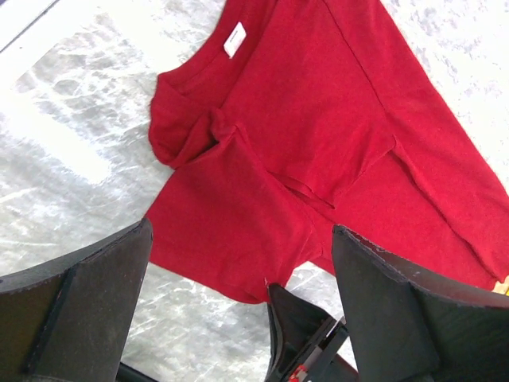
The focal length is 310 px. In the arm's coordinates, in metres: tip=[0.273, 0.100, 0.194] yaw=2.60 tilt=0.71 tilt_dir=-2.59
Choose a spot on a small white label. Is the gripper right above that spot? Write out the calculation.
Small white label: pixel (237, 36)
Where the gripper would land: (185, 167)
Error right in the image ≈ 0.053 m
Error up in the image ≈ 0.120 m
Image right, in the arm's axes = (cos(yaw), sin(yaw)) = (cos(2.60), sin(2.60)) = (-0.857, 0.516)
Image up, in the arm's axes = (-sin(yaw), cos(yaw)) = (-0.516, -0.857)
Move = error right × image right + error up × image up = 0.053 × (-0.857, 0.516) + 0.120 × (-0.516, -0.857) = (-0.107, -0.075) m
Target = tip + move = (0.273, 0.100) + (-0.107, -0.075) = (0.166, 0.025) m
Length of the move = √((-0.107)² + (-0.075)²) = 0.131 m
Lined up (within 0.02 m)? 0.131 ≥ 0.02, so no
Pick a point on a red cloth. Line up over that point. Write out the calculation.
Red cloth: pixel (303, 134)
Where the gripper would land: (185, 167)
Error right in the image ≈ 0.129 m
Error up in the image ≈ 0.028 m
Image right, in the arm's axes = (cos(yaw), sin(yaw)) = (cos(2.60), sin(2.60)) = (-0.857, 0.516)
Image up, in the arm's axes = (-sin(yaw), cos(yaw)) = (-0.516, -0.857)
Move = error right × image right + error up × image up = 0.129 × (-0.857, 0.516) + 0.028 × (-0.516, -0.857) = (-0.125, 0.043) m
Target = tip + move = (0.273, 0.100) + (-0.125, 0.043) = (0.148, 0.143) m
Length of the move = √((-0.125)² + 0.043²) = 0.132 m
Already lined up (within 0.02 m)? 0.132 ≥ 0.02, so no
